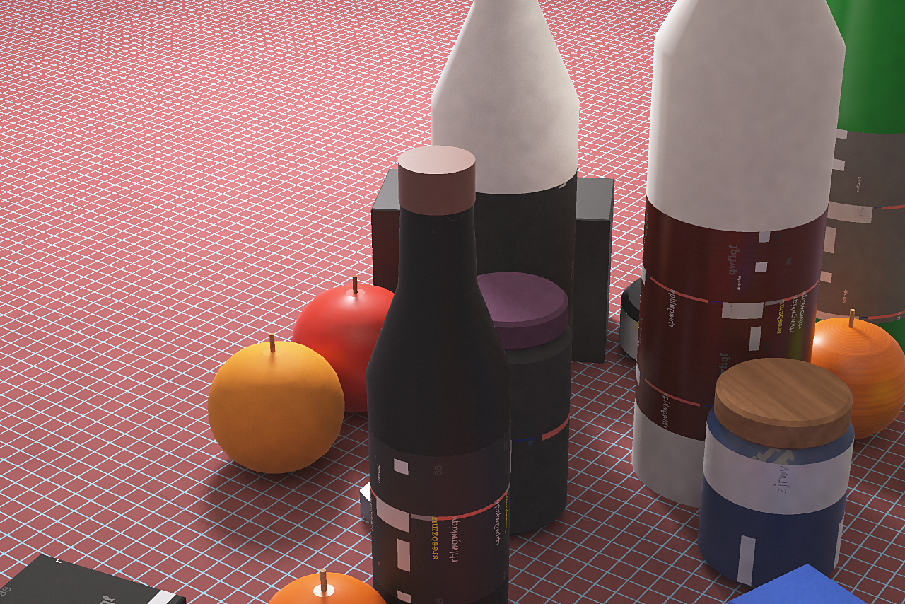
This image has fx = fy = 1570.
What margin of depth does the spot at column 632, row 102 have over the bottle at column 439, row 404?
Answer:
72.6 centimetres
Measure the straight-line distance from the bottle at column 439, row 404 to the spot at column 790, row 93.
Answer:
22.0 centimetres
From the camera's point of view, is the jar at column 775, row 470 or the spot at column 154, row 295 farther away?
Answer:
the spot at column 154, row 295
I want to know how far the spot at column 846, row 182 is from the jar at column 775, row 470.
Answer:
22.2 centimetres
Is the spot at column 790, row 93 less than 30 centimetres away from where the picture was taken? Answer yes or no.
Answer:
no
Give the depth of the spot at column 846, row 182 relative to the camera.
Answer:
85.8 centimetres
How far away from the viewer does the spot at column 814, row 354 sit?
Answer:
83.2 centimetres
